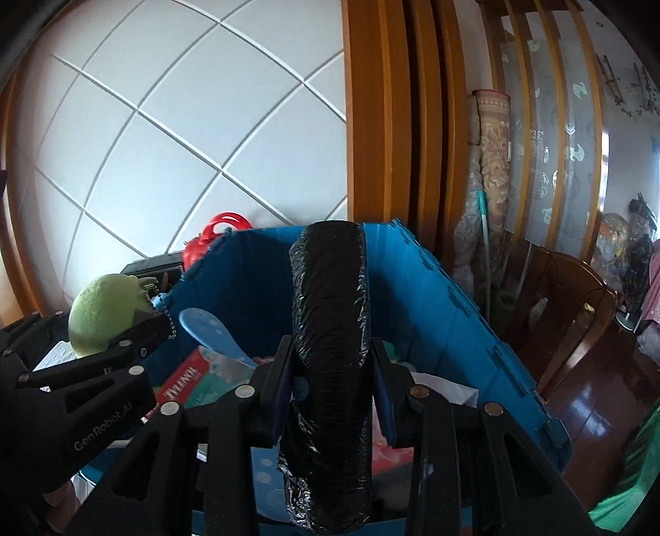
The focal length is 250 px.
Input: Please tell me the depth of pixel <259, 133> as seen from the camera. Report lengths in cm. Round it.
Output: 72 cm
Input: what is distance of pixel <523, 343> to the camera
Report lengths in cm. Round it.
Output: 84 cm
Input: How far is pixel <491, 270> from where the picture was taken, in cm? Round it.
Output: 108 cm
Input: please estimate depth for pixel <186, 311>
Report lengths in cm. Round it.
Output: 26 cm
Input: farther from camera: pixel <433, 425> than pixel <496, 272>?
Output: no
Input: Along the viewing direction, how far away is pixel <181, 216>, in cm? Round it.
Output: 76 cm
